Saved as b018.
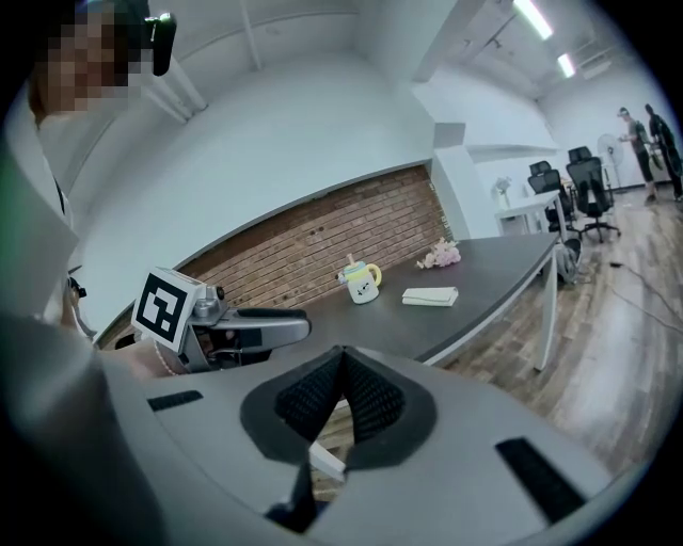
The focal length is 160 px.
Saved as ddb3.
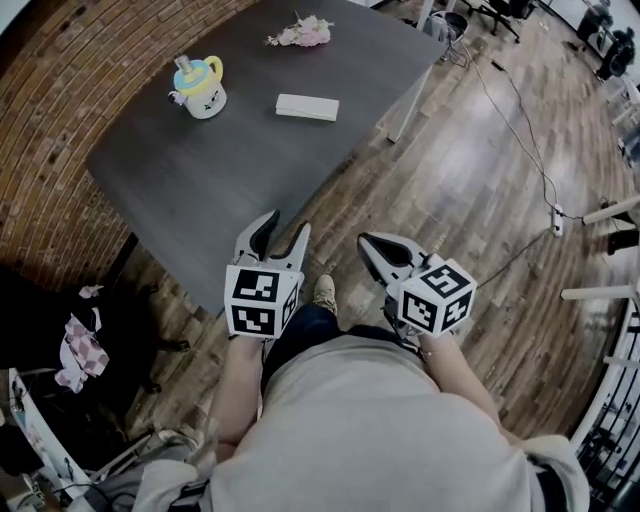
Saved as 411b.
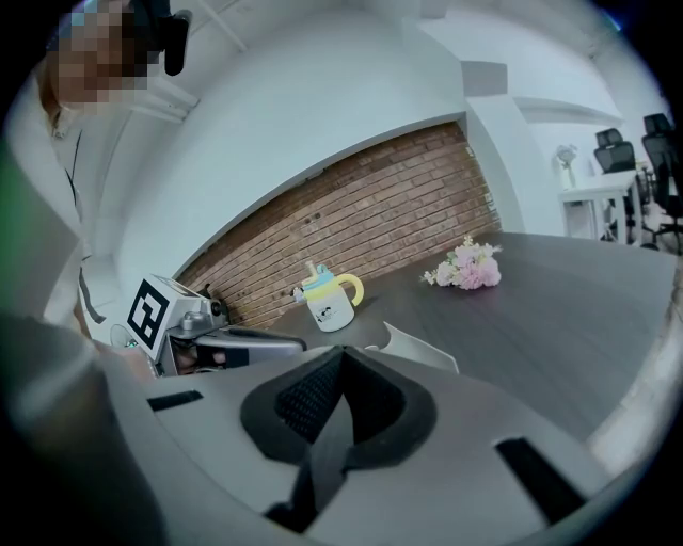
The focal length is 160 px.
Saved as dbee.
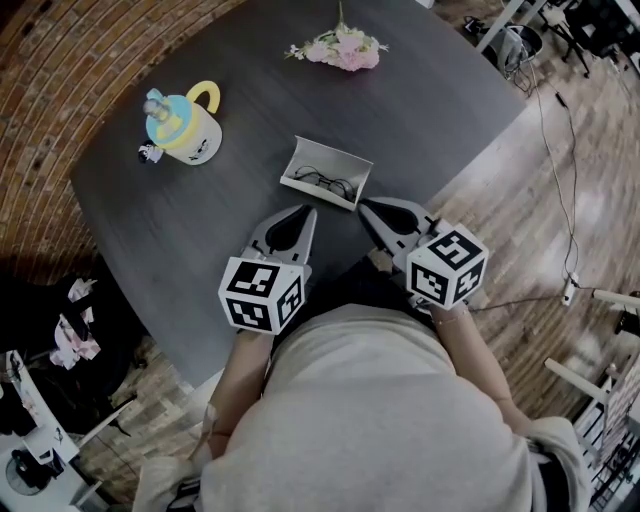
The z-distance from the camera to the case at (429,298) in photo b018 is 41.6 centimeters.
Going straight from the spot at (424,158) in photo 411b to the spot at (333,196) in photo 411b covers 58.4 centimeters.
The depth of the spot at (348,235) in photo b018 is 118.1 centimeters.
